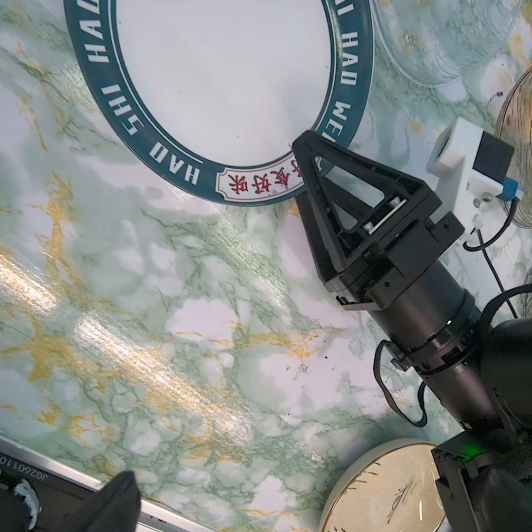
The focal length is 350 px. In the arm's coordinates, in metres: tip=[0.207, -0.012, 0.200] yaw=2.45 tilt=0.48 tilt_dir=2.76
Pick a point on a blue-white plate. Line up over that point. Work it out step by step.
Blue-white plate: at (212, 75)
Spot straight below the gripper: (187, 285)
Error right in the image ≈ 0.029 m
Error up in the image ≈ 0.128 m
Image right, in the arm's axes = (cos(yaw), sin(yaw)) = (cos(2.45), sin(2.45)) = (-0.770, 0.638)
Image up, in the arm's axes = (-sin(yaw), cos(yaw)) = (-0.638, -0.770)
Move = error right × image right + error up × image up = 0.029 × (-0.770, 0.638) + 0.128 × (-0.638, -0.770) = (-0.104, -0.080) m
Target = tip + move = (0.207, -0.012) + (-0.104, -0.080) = (0.103, -0.092) m
Distance to move = √((-0.104)² + (-0.080)²) = 0.131 m
Lined up before moving (within 0.02 m)? 0.131 ≥ 0.02, so no
